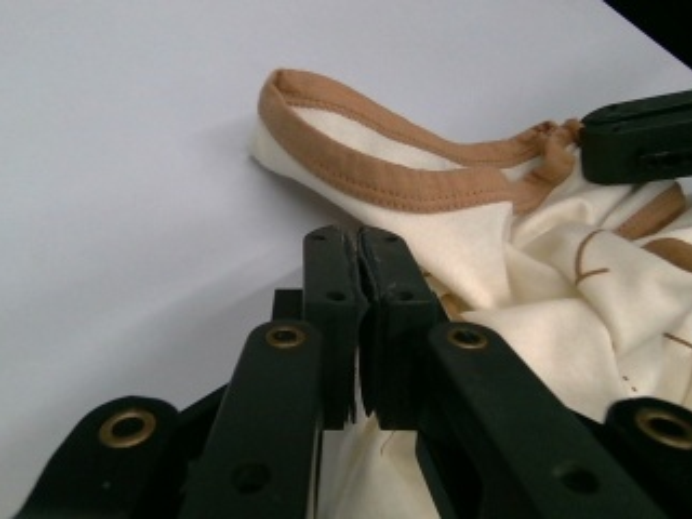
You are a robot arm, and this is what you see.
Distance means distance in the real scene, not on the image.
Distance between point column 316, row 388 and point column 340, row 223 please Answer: My estimate is 4.3 inches.
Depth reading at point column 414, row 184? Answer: 5.0 inches, roughly.
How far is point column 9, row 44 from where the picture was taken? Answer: I'd say 6.3 inches.
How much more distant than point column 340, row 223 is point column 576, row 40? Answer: 5.2 inches more distance.
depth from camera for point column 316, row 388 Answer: It's 2.5 inches away.
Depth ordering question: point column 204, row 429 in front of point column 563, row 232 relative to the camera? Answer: yep
